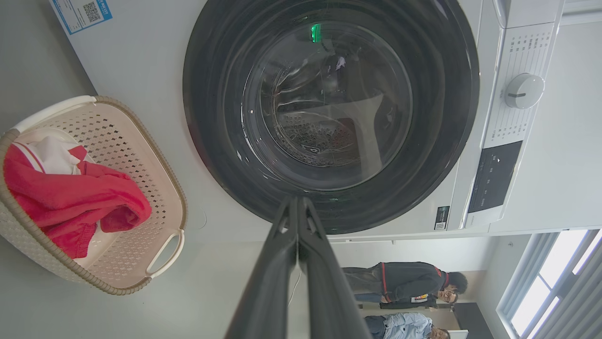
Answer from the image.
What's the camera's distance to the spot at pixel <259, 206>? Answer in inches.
The camera is 16.6 in from the spot at pixel <259, 206>.
